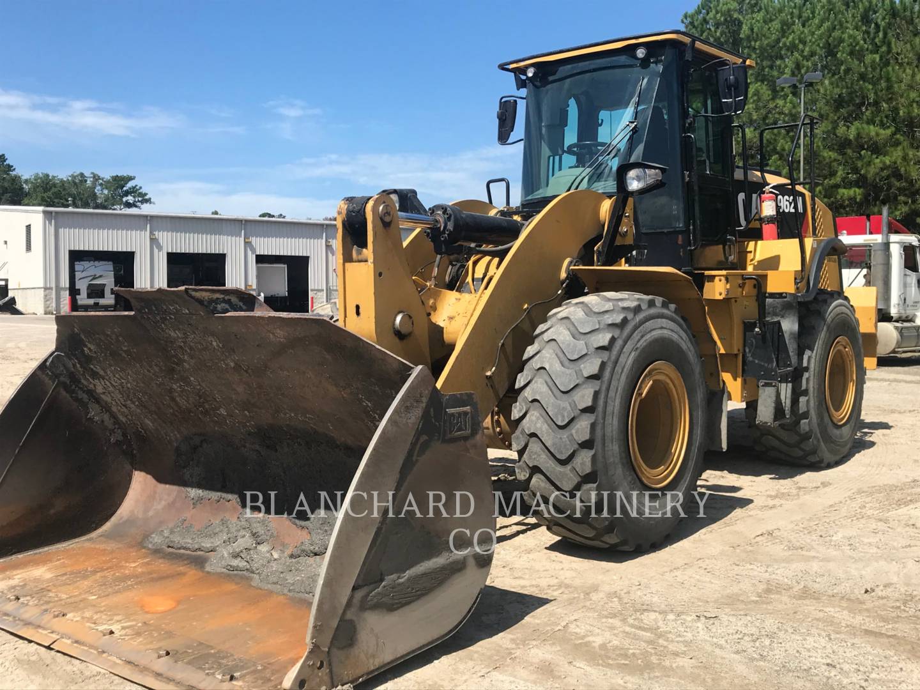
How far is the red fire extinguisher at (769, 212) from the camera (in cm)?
716.0
